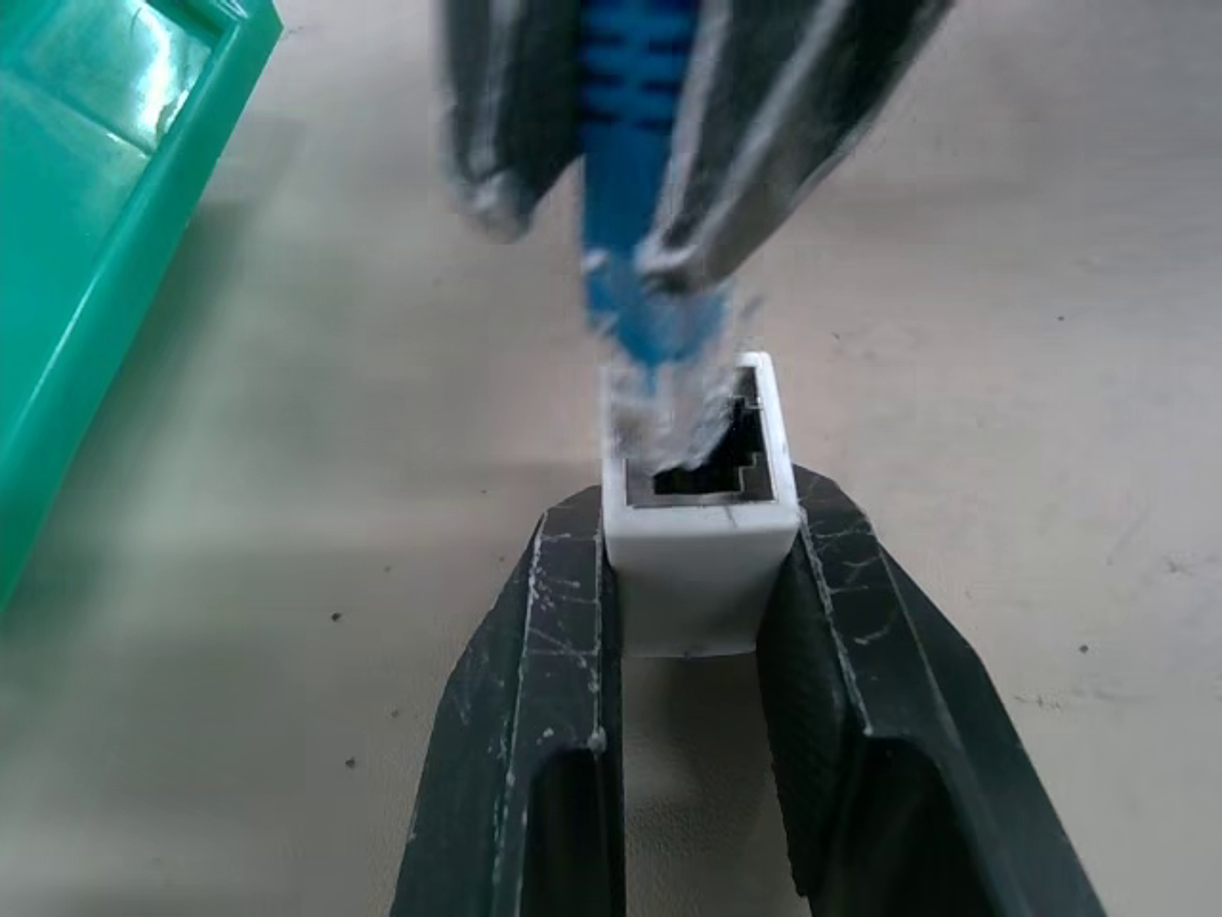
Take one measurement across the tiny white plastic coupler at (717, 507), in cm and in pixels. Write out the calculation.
Actual span ≈ 1.8 cm
Endpoints: (604, 528), (797, 493)
Span in the image = √((797 − 604)² + (528 − 493)²) = 196 px
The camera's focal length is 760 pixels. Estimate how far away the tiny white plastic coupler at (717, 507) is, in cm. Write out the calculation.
Depth = focal length × actual span ÷ span in the image = 760 × 1.8 ÷ 196 = 7.0 cm
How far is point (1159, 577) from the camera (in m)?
0.089
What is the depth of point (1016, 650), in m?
0.084
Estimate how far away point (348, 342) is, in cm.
11.6
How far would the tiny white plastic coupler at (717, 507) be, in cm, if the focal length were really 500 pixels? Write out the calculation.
Depth = focal length × actual span ÷ span in the image = 500 × 1.8 ÷ 196 = 4.6 cm
